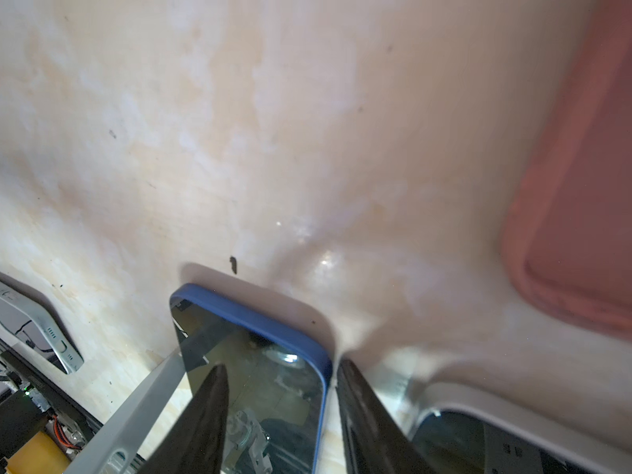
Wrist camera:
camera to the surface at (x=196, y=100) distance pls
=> The surface at (x=196, y=100) appears at a camera distance of 2.8 inches.
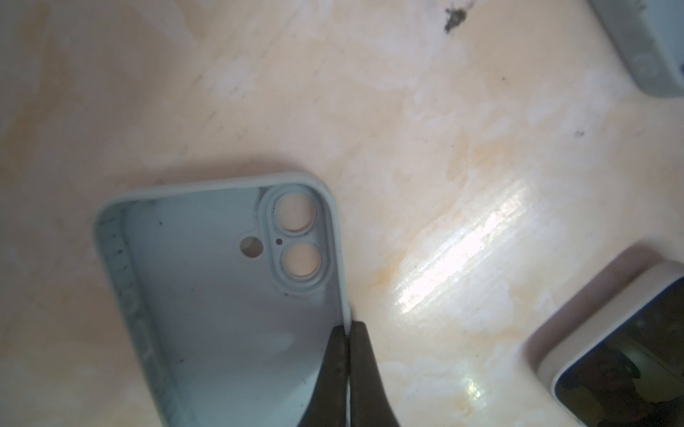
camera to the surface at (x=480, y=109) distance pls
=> The surface at (x=480, y=109) appears at a camera distance of 3.3 inches.
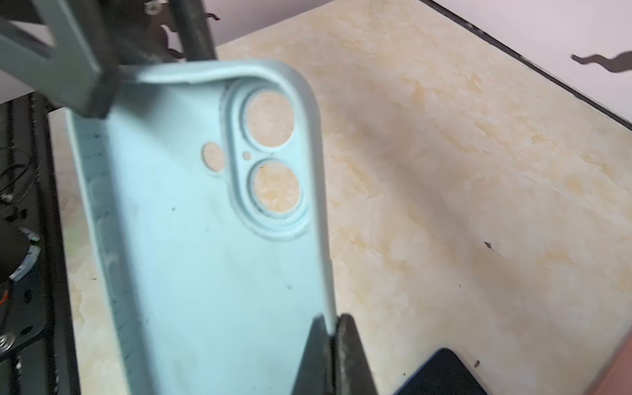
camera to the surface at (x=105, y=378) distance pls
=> The surface at (x=105, y=378) appears at a camera distance of 13.6 inches.
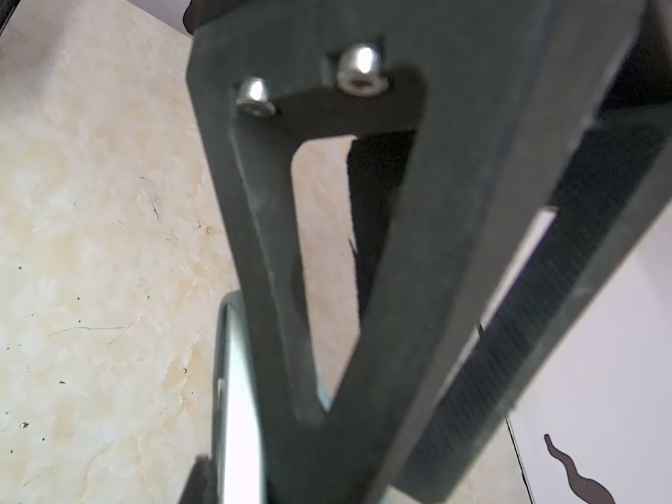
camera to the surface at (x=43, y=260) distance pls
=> The surface at (x=43, y=260) appears at a camera distance of 12.4 inches.
